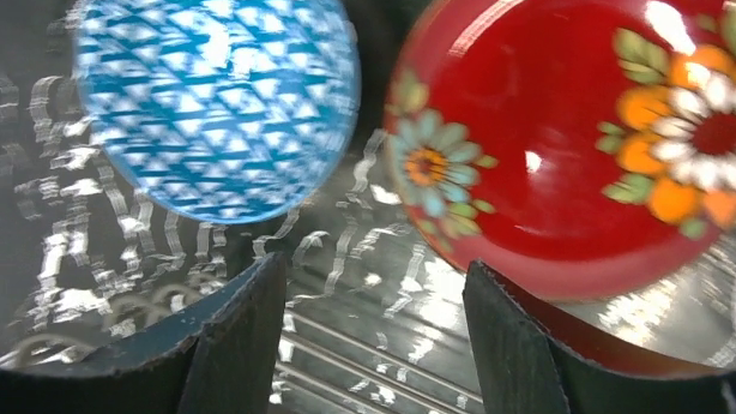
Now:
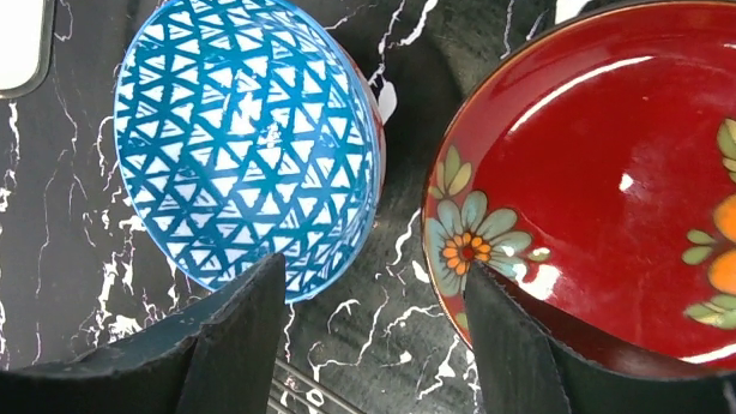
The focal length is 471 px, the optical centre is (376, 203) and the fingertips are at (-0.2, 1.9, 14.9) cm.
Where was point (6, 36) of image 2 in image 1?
out of view
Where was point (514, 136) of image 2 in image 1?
[461, 55]
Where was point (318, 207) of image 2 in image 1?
[285, 138]
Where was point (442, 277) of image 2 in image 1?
[404, 188]
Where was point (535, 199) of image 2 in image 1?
[479, 112]
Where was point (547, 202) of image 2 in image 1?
[489, 112]
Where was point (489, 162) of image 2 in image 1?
[440, 81]
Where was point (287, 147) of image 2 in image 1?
[250, 86]
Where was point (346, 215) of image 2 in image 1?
[315, 141]
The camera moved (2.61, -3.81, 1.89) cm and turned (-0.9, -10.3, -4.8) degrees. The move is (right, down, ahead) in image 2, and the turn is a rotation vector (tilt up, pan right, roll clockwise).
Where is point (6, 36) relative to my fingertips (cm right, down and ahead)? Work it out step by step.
Same point in image 1: out of view, so can't triangulate
Estimated depth ≈ 23.0 cm
Right of the camera ≈ -18.3 cm
Down from the camera ≈ -8.2 cm
Offset = (right, down, depth) − fingertips = (-18.3, -8.2, 23.0) − (-0.2, 1.9, 14.9) = (-18.1, -10.1, 8.1) cm
Would the fingertips close on that exact spot? no
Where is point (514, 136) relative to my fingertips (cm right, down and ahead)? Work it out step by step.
Same point in image 1: (461, 55)
Lens distortion: small
Without the rotation = (461, 55) rotated by (0.9, 10.3, 4.8) degrees = (566, 50)
Disparity in y = 50 − 136 = -86 px
Pixels from centre = 50 − 203 = -153 px
Depth = (focal length × move down − pixels from centre × move ahead) ÷ disparity = (471 × (-3.81) − (-153) × 1.89) ÷ (-86) = (-1794.51 − (-289.17)) ÷ (-86) = -1505.34 ÷ (-86) = 17.5 cm
Right of the camera = (x − centre x) × depth ÷ focal length = (514 − 376) × 17.5 ÷ 471 = 5.1 cm
Down from the camera = (y − centre y) × depth ÷ focal length = (136 − 203) × 17.5 ÷ 471 = -2.5 cm
Offset = (right, down, depth) − fingertips = (5.1, -2.5, 17.5) − (-0.2, 1.9, 14.9) = (5.3, -4.4, 2.6) cm
Would the fingertips close on that exact spot? no
